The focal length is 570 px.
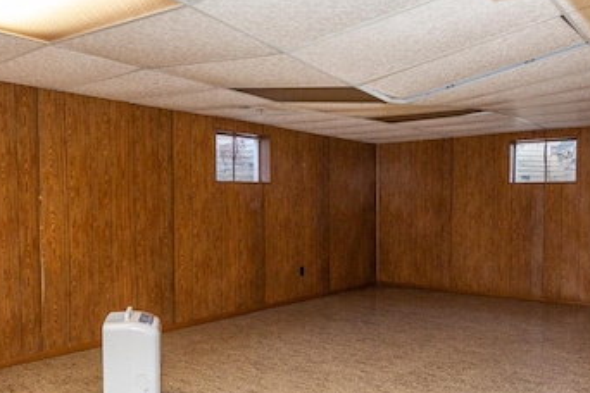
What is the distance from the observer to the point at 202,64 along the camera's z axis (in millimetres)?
3642

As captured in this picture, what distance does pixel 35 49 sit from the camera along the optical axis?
3.44 m

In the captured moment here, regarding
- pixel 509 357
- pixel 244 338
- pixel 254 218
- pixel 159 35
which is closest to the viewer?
pixel 159 35

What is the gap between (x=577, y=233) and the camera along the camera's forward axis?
6.58 metres

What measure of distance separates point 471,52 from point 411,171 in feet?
16.0

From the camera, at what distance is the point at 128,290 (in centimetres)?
518

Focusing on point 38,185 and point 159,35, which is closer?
point 159,35

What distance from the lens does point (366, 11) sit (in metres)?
2.63

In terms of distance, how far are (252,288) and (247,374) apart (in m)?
2.37

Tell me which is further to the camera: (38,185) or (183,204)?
(183,204)

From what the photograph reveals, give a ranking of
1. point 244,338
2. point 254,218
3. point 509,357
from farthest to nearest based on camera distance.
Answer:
point 254,218 → point 244,338 → point 509,357

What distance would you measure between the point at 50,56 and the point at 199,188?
245 cm

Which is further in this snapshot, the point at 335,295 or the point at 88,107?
the point at 335,295

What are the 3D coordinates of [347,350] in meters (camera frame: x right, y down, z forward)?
(0.44, 1.29, 4.69)

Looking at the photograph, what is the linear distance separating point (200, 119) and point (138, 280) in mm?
1707

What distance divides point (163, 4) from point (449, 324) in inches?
166

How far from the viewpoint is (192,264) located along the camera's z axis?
18.9 feet

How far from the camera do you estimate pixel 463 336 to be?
509 centimetres

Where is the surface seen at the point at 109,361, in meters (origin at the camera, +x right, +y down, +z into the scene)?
(-1.00, 0.90, 3.12)

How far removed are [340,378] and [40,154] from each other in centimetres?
287

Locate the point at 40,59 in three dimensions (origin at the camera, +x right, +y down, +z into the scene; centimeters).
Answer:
(-154, -82, 367)

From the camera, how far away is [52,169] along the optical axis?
470 cm

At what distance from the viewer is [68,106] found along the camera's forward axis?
4.80 metres
